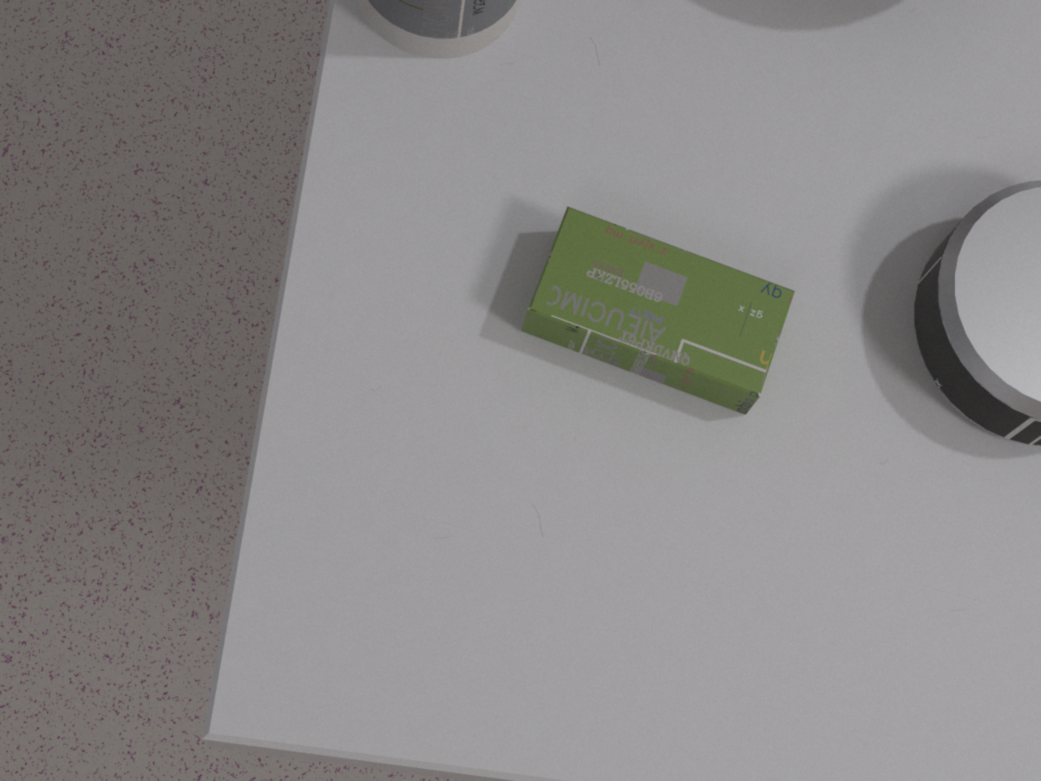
the box at pixel [658, 311] depth from viewpoint:
580 mm
3D dist the box at pixel [658, 311] to the surface at [124, 699]:
979 mm
the surface at [612, 232] camera depth:
586 mm
estimated depth of the surface at [163, 582]:
1476 mm
estimated 3D distance, the surface at [612, 232] to the surface at [1016, 489]:
160 mm
